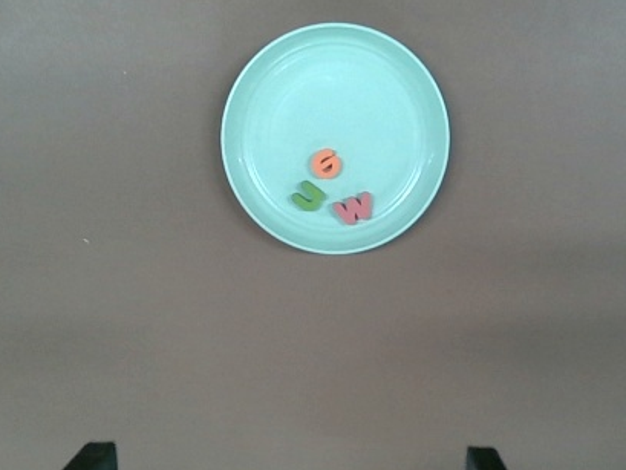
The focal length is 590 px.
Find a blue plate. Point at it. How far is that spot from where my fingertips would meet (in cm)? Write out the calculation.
Where the fingertips would meet: pixel (296, 459), depth ≈ 16.4 cm
Blue plate: pixel (340, 88), depth ≈ 52.4 cm
Ahead = object depth - fingertip depth = 52.4 - 16.4 = 36.0 cm
Right of the fingertips ≈ 1.5 cm
Down from the fingertips ≈ -19.8 cm
Distance = √(ahead² + right² + down²) = √(36.0² + 1.5² + (-19.8)²) = 41.1 cm
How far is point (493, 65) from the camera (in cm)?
52.5
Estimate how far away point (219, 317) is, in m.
0.575
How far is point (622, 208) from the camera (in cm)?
55.5
